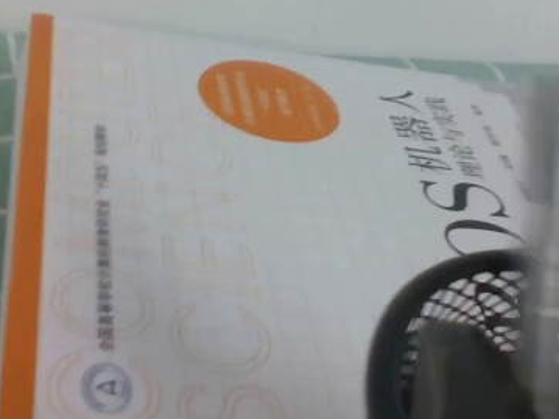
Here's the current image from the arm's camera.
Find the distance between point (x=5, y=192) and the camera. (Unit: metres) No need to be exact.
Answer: The depth is 0.30 metres.
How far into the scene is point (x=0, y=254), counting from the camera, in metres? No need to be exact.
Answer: It's about 0.28 metres away.
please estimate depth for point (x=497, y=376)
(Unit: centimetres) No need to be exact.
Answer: Roughly 10 centimetres from the viewpoint.
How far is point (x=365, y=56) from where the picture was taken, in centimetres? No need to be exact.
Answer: I'd say 45 centimetres.
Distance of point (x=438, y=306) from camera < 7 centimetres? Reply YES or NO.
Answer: NO.
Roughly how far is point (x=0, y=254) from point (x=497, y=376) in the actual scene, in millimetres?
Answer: Straight line: 211 millimetres.
